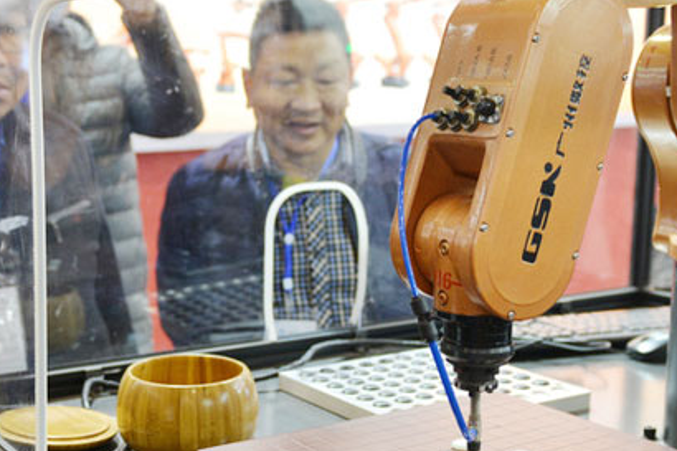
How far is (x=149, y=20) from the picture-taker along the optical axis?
2.96 m

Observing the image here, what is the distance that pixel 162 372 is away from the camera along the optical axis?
4.83ft

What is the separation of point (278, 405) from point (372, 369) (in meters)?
0.20

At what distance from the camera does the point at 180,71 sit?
310 centimetres

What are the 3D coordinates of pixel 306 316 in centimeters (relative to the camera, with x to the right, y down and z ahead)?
(-9, 26, 289)

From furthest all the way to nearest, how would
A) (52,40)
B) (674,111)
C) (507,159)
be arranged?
(52,40)
(674,111)
(507,159)

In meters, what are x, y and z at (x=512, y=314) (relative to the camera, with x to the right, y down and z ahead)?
(0.18, 0.09, 1.06)

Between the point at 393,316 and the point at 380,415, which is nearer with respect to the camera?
the point at 380,415

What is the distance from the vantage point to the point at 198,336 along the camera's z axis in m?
3.21

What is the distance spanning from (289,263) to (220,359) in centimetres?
144

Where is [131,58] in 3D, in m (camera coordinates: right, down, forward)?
(-0.61, -0.49, 2.96)

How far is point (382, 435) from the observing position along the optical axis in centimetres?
129

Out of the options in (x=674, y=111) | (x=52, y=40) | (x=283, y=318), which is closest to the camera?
(x=674, y=111)

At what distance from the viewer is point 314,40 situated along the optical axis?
10.9 feet

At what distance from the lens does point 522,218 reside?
3.42 feet

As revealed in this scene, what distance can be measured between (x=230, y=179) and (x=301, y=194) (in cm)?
48

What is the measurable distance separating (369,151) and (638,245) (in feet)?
3.46

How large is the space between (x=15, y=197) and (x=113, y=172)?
1.04 metres

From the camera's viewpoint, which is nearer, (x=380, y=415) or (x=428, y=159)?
(x=428, y=159)

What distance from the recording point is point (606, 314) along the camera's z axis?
89.3 inches

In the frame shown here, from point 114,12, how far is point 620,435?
2062mm

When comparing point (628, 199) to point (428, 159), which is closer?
point (428, 159)

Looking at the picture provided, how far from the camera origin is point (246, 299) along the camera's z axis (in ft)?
10.8
